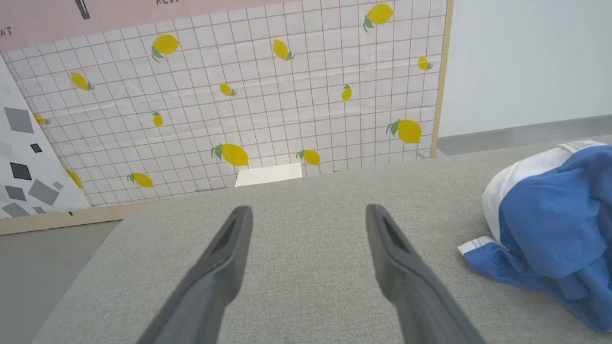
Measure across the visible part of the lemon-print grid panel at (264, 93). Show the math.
True span ≈ 120.6 cm
Edge pixels: (42, 128), (440, 67)
Span in the image = √((440 − 42)² + (128 − 67)²) = 403 px
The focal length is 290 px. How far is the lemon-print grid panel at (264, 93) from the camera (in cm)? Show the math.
Depth = focal length × true span ÷ span in the image = 290 × 120.6 ÷ 403 = 86.8 cm
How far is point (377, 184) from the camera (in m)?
0.416
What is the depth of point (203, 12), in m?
0.723
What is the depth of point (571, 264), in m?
0.200
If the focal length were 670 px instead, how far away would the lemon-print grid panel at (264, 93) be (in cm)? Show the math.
Depth = focal length × true span ÷ span in the image = 670 × 120.6 ÷ 403 = 200.5 cm
